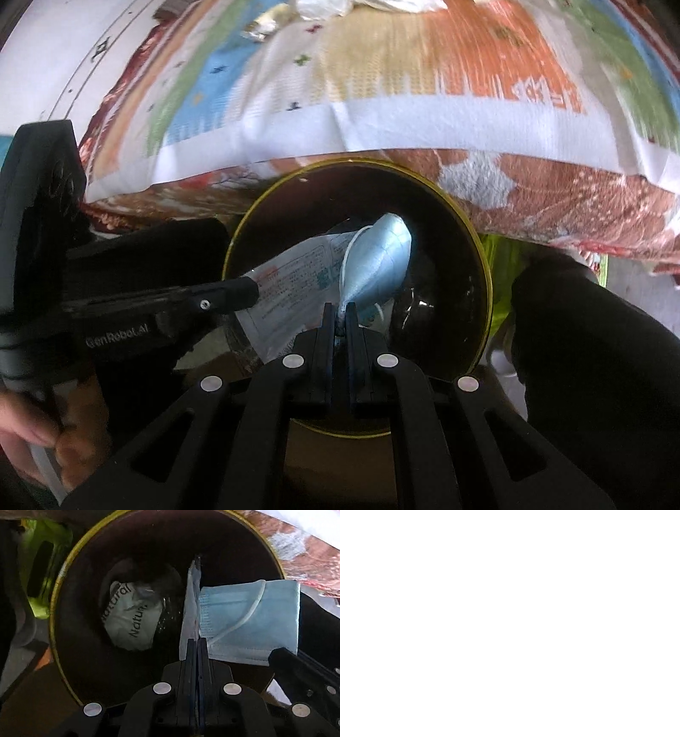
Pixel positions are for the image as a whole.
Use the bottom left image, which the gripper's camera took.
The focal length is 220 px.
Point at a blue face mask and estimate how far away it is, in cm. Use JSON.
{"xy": [249, 621], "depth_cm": 15.5}
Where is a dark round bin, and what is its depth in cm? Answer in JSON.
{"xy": [63, 607], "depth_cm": 16.1}
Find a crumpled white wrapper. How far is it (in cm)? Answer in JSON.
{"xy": [131, 617], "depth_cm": 36.3}
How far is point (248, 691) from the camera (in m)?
0.077
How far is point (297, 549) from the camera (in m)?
0.245
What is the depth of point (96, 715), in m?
0.063
